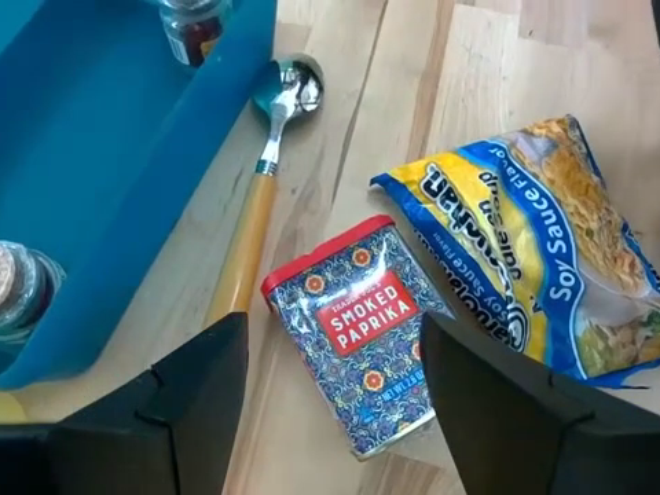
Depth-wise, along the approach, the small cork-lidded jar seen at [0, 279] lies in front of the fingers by 6.1 centimeters.
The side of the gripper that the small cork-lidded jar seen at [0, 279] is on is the left.
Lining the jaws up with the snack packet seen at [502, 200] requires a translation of 8.4 centimeters to the right and 0.8 centimeters up.
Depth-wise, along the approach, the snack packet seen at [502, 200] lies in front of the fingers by 10.4 centimeters.
